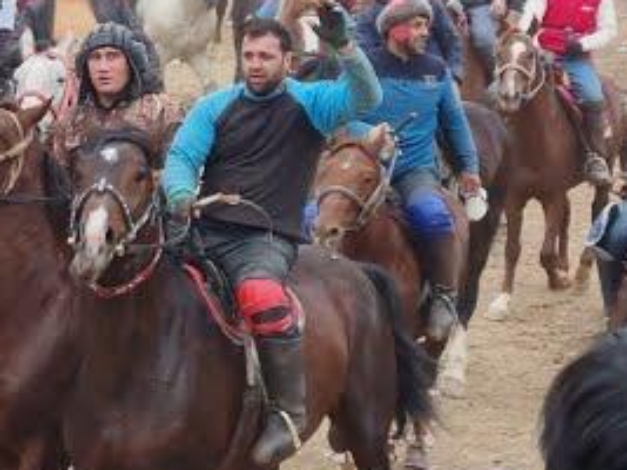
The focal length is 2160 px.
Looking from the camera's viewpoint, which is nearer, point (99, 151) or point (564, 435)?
point (564, 435)

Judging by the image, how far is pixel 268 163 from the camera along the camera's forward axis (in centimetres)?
815

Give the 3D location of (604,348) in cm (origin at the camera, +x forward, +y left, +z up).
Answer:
(223, -30, -12)

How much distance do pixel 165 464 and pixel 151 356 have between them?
1.25ft

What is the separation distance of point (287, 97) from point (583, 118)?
20.7 feet

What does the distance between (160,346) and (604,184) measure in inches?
284

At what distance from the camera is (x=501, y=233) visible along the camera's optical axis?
16.5 meters

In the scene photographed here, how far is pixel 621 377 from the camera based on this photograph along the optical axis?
216 cm

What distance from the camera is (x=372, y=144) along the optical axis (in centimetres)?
974

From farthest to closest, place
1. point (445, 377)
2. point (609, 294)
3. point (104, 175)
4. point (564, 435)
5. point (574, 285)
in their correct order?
1. point (574, 285)
2. point (445, 377)
3. point (609, 294)
4. point (104, 175)
5. point (564, 435)

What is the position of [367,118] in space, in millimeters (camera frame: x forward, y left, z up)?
(10710, -268, 577)

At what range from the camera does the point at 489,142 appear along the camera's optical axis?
1274 cm

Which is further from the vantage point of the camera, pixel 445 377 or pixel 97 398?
pixel 445 377

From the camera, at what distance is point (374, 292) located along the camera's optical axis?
28.8 feet

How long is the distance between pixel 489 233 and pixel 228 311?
15.7ft

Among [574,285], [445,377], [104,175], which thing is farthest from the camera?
[574,285]

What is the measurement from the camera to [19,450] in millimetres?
7938

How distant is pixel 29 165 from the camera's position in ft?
26.5

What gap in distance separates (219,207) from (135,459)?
3.55ft

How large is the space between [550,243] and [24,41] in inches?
156

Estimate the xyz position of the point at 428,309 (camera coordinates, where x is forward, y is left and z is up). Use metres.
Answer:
(10.34, -0.55, -0.35)

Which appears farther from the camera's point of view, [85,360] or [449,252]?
[449,252]

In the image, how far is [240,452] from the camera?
7781 mm
